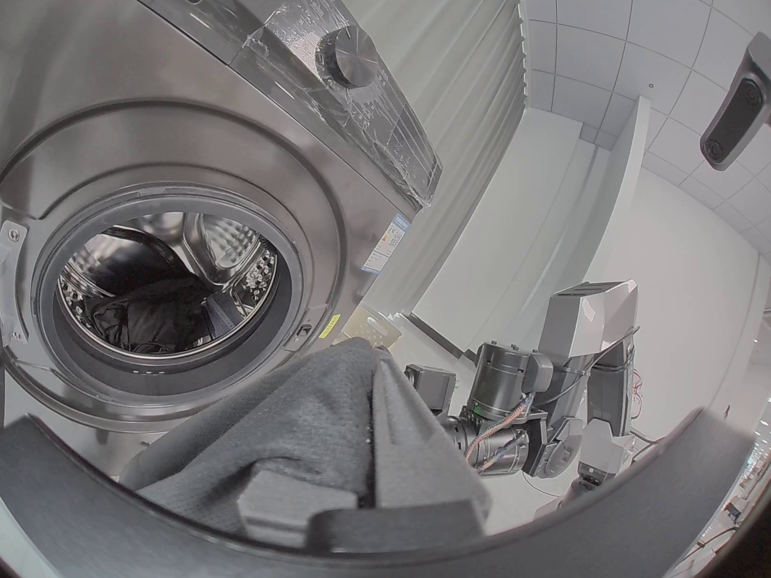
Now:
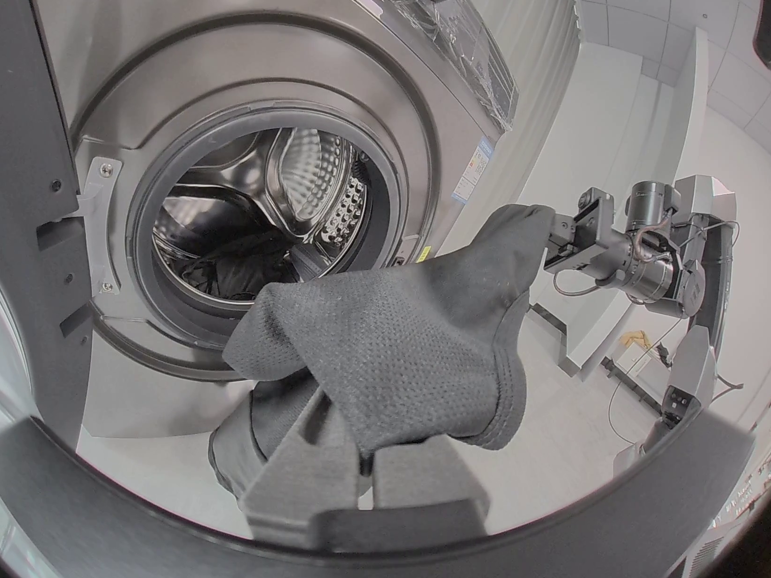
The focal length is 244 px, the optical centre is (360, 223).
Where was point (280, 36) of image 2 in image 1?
[180, 122]
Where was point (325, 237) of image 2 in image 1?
[245, 287]
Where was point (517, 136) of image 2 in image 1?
[453, 194]
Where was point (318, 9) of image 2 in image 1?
[220, 97]
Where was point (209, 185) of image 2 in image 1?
[127, 228]
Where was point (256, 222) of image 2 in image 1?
[173, 267]
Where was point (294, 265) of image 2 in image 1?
[209, 314]
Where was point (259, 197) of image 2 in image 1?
[177, 244]
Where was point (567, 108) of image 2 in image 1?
[503, 170]
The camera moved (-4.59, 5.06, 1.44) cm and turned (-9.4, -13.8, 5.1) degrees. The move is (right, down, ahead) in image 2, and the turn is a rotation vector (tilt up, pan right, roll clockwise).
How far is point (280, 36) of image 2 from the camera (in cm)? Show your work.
Match in image 1: (180, 122)
Lens distortion: too large to triangulate
Depth by eye ≈ 15.4 cm
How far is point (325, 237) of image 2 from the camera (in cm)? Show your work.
Match in image 1: (245, 287)
Lens distortion: too large to triangulate
Depth by eye ≈ 63.4 cm
